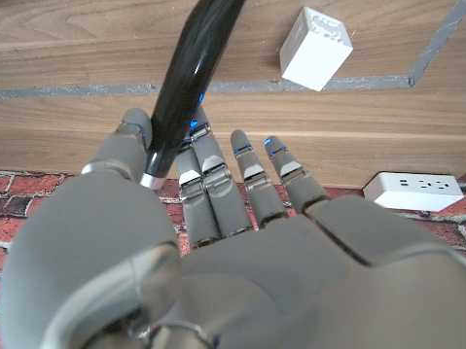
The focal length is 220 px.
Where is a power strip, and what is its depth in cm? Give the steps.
Pixel: (414, 189)
Endpoints: (412, 210), (414, 173)
Span in pixels = √((414 − 412)² + (210 − 173)²) = 37 px
Actual span ≈ 7.7 cm
Depth = focal length × actual span ÷ span in pixels = 220 × 7.7 ÷ 37 = 45.8 cm
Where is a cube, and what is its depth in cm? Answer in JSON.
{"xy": [315, 45], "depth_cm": 23.2}
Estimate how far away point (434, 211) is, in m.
0.483
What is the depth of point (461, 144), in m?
0.378
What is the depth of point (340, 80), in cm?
31.4
